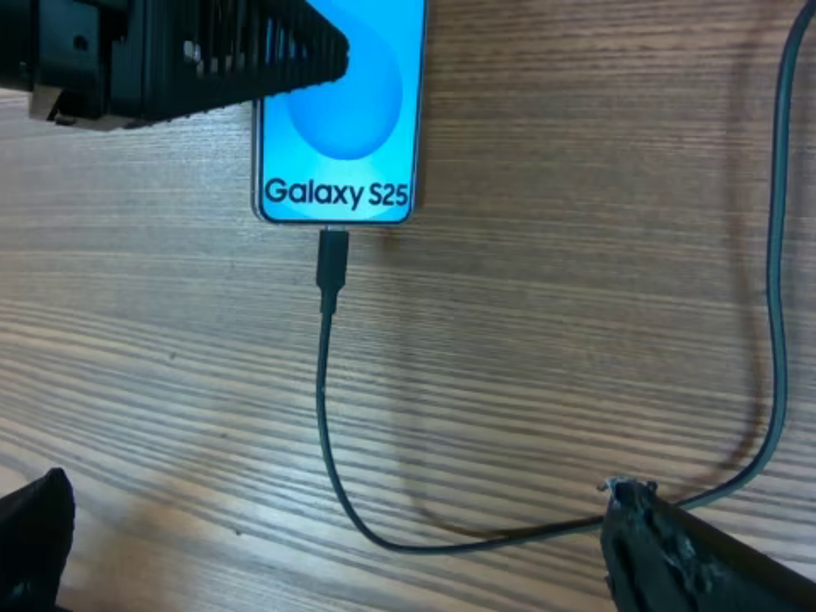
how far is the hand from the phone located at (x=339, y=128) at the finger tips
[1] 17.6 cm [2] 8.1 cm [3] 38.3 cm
[1] 17.6 cm
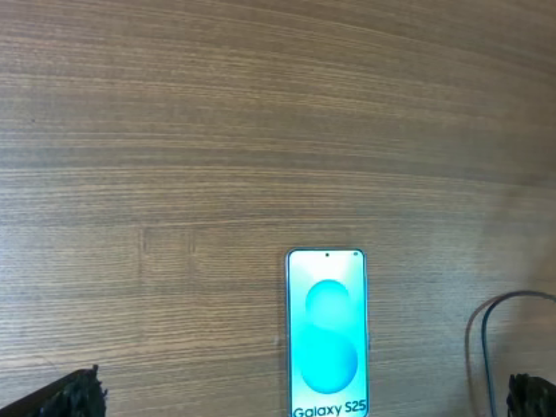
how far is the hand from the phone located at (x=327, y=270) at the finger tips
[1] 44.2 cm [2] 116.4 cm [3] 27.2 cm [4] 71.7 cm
[3] 27.2 cm
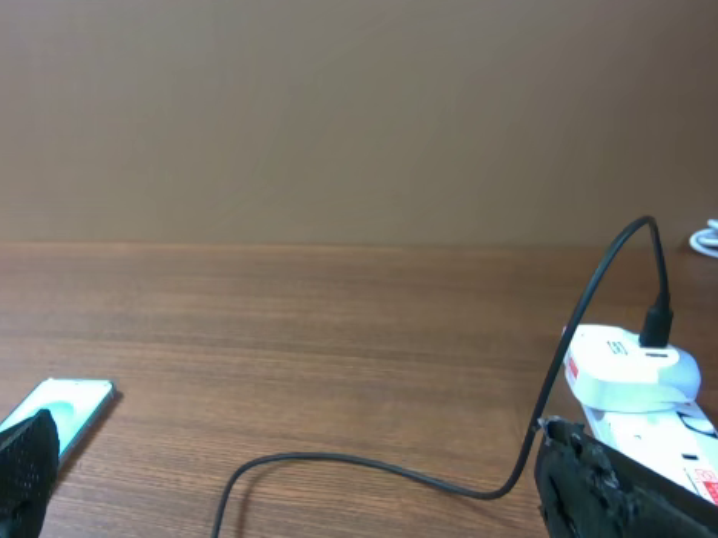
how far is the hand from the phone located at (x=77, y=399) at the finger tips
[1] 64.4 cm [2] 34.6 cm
[2] 34.6 cm
